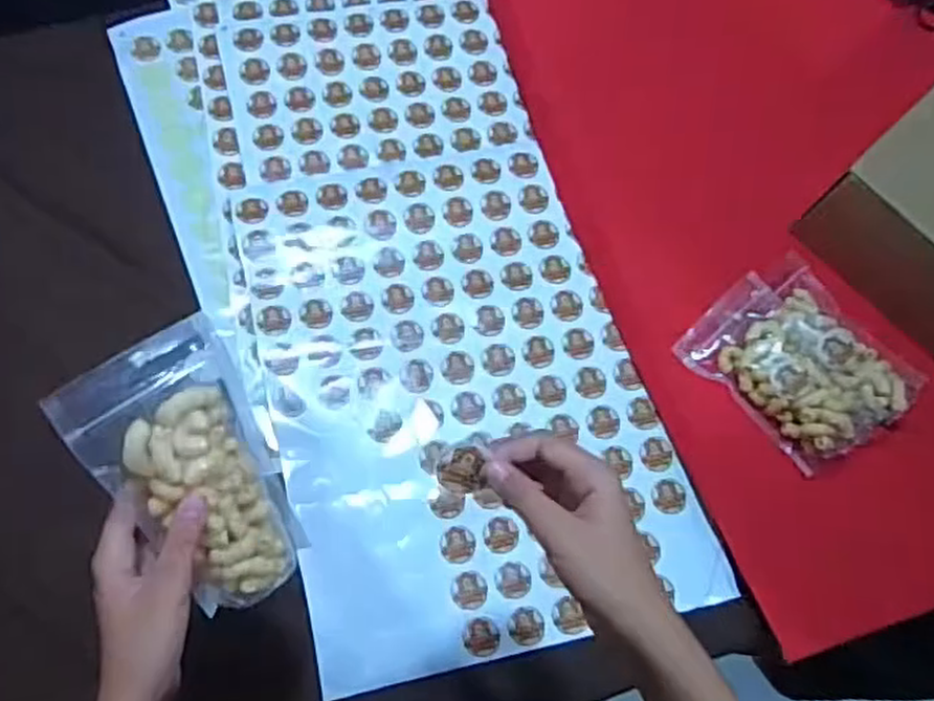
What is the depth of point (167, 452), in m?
0.432
